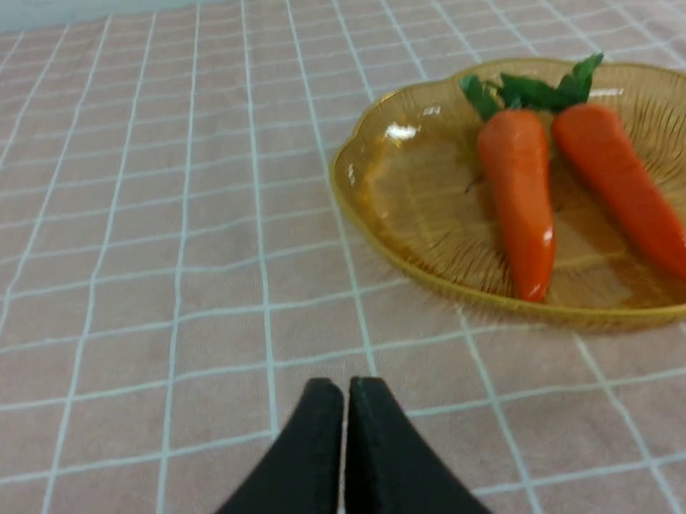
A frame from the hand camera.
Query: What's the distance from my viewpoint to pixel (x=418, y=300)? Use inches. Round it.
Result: About 12 inches.
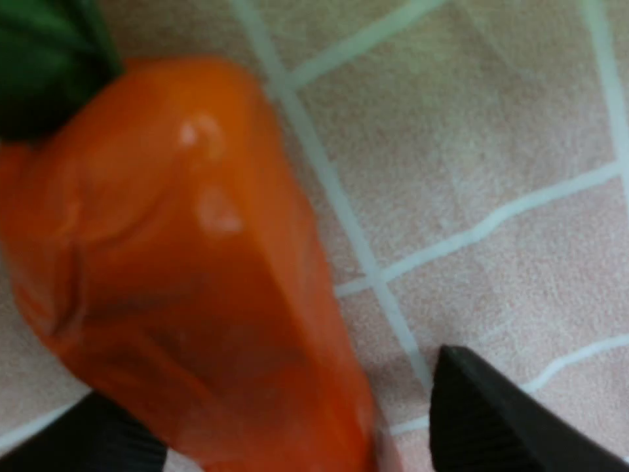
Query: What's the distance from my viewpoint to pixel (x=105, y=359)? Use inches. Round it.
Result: About 3 inches.
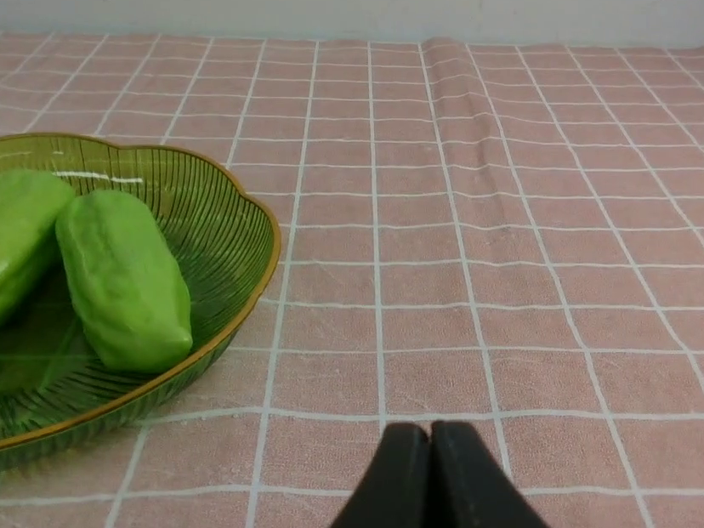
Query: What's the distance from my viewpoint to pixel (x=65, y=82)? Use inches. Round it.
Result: About 25 inches.
